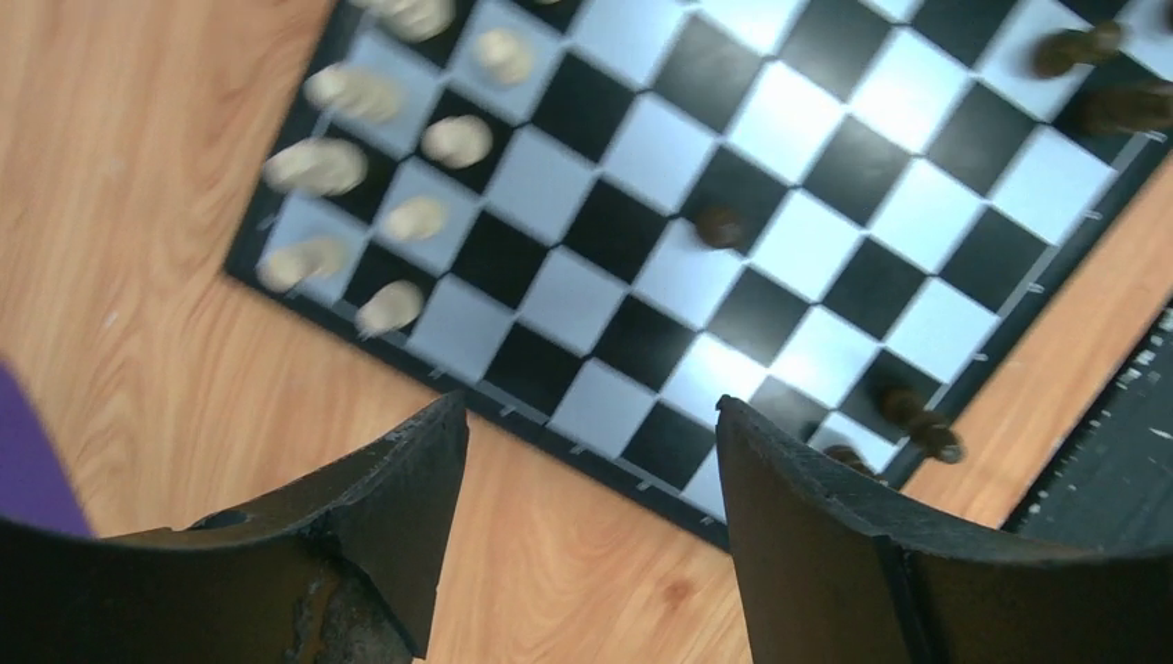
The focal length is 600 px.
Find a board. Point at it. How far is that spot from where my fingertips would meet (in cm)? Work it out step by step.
Where the fingertips would meet: at (591, 408), depth ≈ 14.9 cm
Board: at (848, 118), depth ≈ 21.1 cm
Forward = object depth - fingertip depth = 21.1 - 14.9 = 6.2 cm
Right of the fingertips ≈ 9.1 cm
Down from the fingertips ≈ -9.5 cm
Straight-line distance = √(forward² + right² + down²) = √(6.2² + 9.1² + (-9.5)²) = 14.5 cm
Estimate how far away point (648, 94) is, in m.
0.211
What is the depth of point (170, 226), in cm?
24.5
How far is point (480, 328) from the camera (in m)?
0.235
